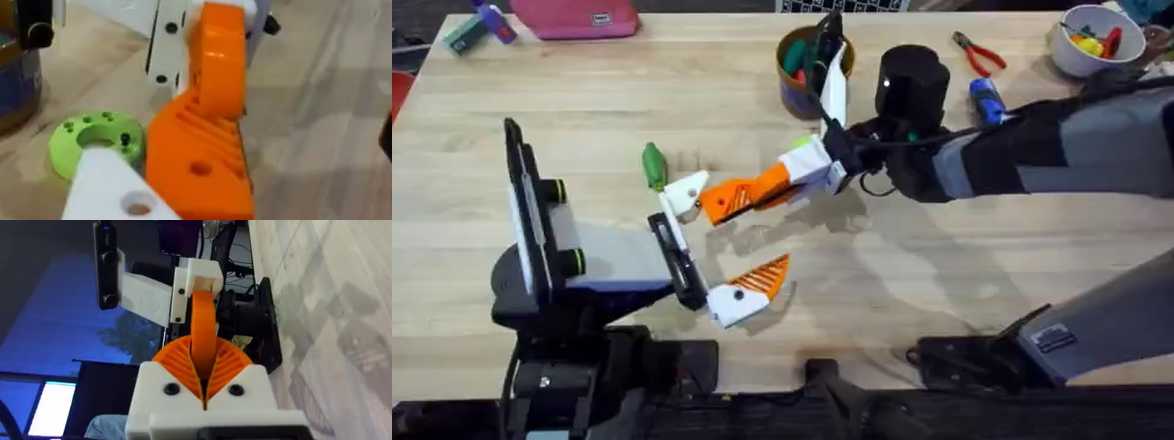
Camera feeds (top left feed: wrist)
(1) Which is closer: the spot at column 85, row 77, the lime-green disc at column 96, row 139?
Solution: The lime-green disc at column 96, row 139, it seems.
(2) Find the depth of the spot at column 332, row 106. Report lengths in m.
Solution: 0.488 meters, roughly.
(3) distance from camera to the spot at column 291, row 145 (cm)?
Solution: 43.1 centimeters.
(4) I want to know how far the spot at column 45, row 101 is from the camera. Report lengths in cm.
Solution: Estimated at 47.2 centimeters.
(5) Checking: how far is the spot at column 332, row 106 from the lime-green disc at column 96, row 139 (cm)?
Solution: Looks like 26.9 centimeters.
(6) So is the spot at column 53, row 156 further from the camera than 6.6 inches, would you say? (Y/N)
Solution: Y
